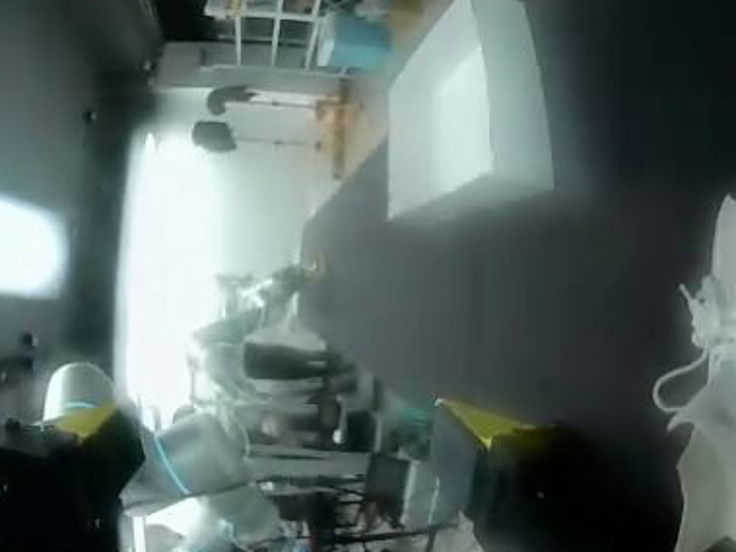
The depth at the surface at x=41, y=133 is 250 centimeters.
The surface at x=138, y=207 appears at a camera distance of 396 centimeters.
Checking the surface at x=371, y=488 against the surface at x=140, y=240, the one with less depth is the surface at x=371, y=488.
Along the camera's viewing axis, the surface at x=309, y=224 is 251 centimeters out.
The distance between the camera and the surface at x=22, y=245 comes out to 244 centimeters.
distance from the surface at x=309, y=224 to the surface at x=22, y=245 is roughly 241 centimeters
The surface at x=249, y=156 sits 442 centimeters from the camera.
